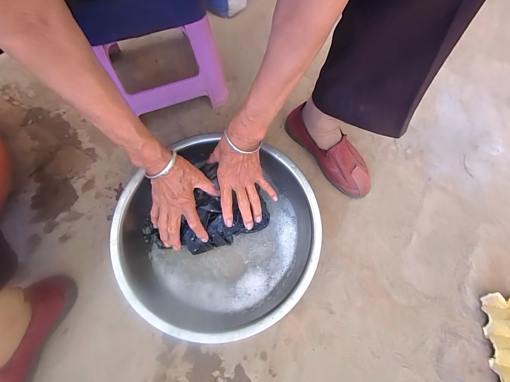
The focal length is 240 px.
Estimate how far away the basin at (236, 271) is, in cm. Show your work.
Endpoints: (109, 237), (322, 237)
Real span ≈ 40.5 cm
Span in the image = 322 - 109 = 213 px
Distance = focal length * real span / span in the image = 240 * 40.5 / 213 = 45.6 cm
